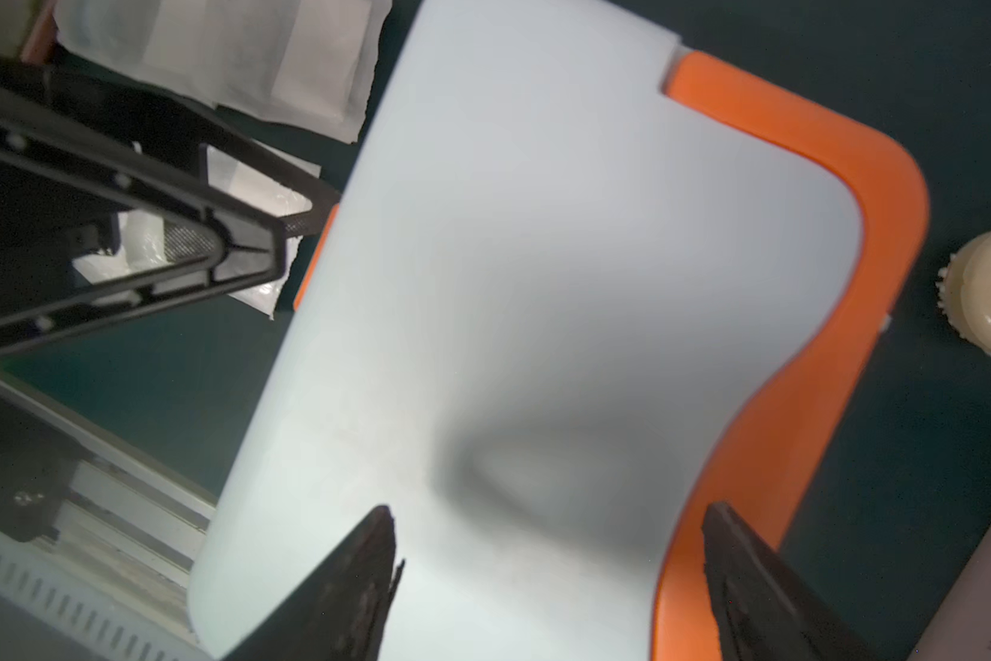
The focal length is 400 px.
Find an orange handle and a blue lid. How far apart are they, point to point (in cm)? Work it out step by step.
Orange handle: at (894, 196), depth: about 10.5 cm
Blue lid: at (579, 260), depth: about 11.1 cm
Offset across the image: about 8.3 cm
Depth offset = 11.1 - 10.5 = 0.6 cm
Straight-line distance = sqrt(offset across the image^2 + depth offset^2) = sqrt(8.3^2 + 0.6^2) = 8.3 cm
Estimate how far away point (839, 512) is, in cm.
25.9
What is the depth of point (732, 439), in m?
0.108
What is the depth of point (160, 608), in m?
0.280
